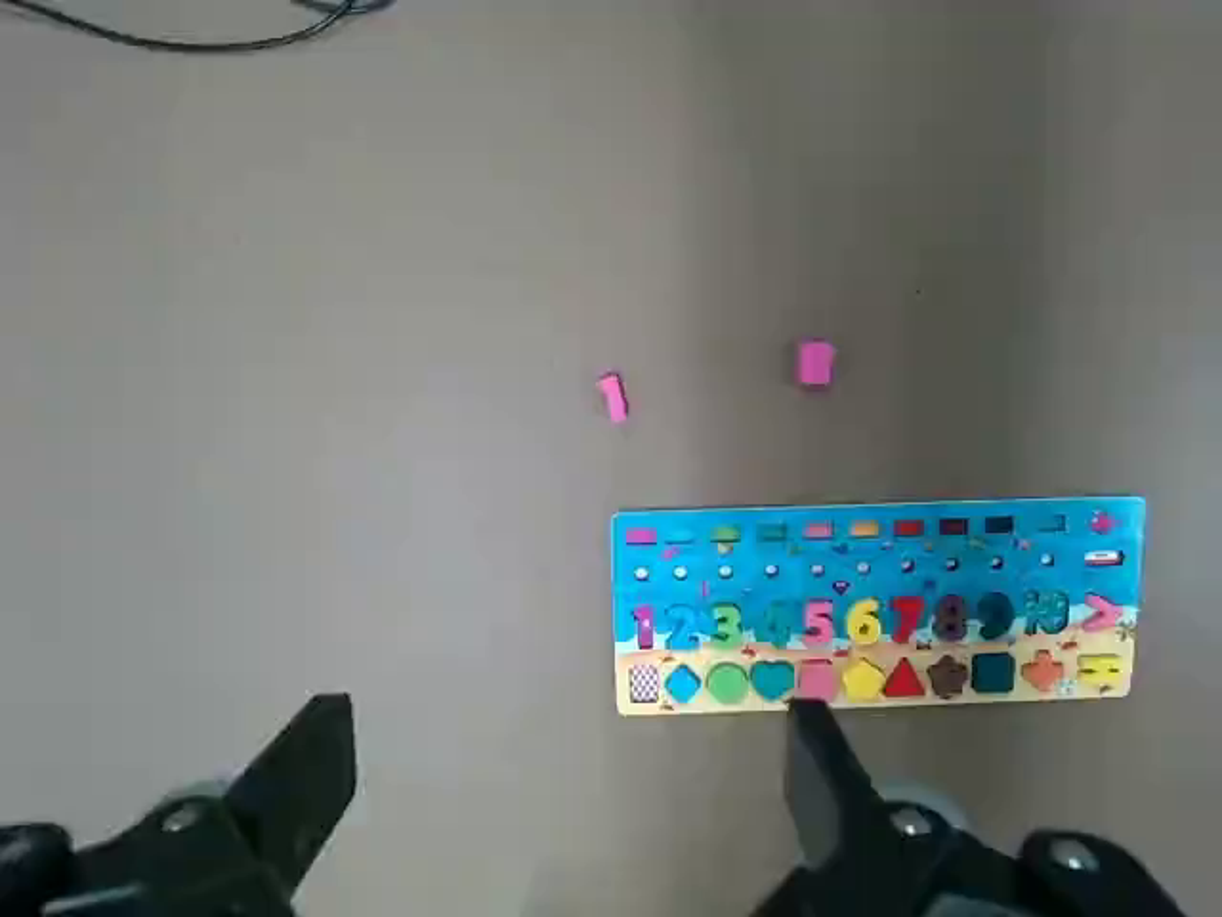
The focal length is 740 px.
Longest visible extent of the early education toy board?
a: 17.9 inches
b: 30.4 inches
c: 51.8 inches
a: 17.9 inches
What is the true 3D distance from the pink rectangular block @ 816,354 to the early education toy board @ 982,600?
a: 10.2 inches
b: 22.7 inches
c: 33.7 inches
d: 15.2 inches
a: 10.2 inches
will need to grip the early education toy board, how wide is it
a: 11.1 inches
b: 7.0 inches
b: 7.0 inches
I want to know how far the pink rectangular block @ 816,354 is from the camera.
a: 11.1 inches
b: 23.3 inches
b: 23.3 inches
